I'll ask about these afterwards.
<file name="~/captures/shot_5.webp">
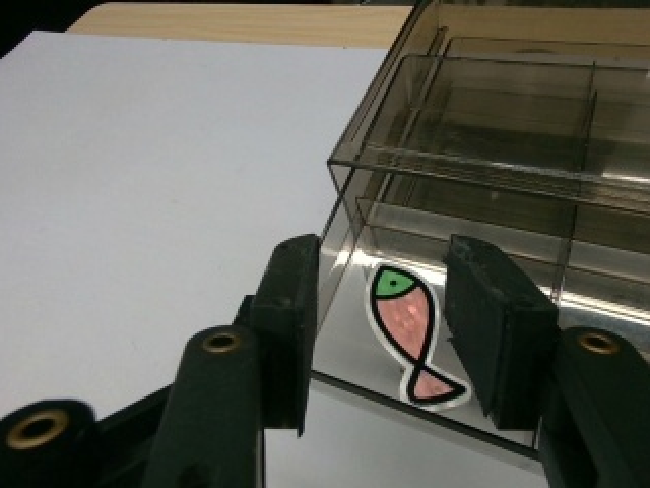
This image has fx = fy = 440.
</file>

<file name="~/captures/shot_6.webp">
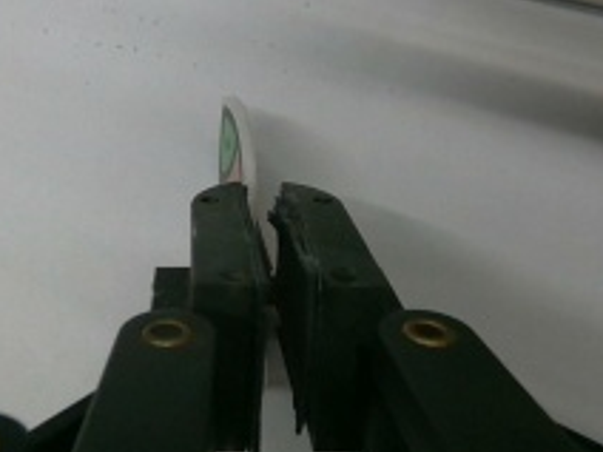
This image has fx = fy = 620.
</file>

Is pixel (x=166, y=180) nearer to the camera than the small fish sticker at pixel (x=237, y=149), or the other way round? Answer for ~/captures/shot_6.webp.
the small fish sticker at pixel (x=237, y=149)
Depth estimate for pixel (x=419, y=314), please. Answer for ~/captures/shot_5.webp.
around 14.0 cm
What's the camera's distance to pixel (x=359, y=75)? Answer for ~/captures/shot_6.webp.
around 13.6 cm
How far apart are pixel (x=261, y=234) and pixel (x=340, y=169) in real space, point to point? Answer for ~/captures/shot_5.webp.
around 13.5 cm
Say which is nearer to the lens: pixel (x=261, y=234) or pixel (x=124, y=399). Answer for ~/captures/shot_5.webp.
pixel (x=124, y=399)
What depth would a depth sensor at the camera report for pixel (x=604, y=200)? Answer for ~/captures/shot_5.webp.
around 12.1 cm
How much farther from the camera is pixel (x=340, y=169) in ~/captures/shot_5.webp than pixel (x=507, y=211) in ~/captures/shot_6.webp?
2.5 cm
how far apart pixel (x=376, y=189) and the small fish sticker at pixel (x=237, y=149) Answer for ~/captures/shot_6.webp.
around 3.3 cm
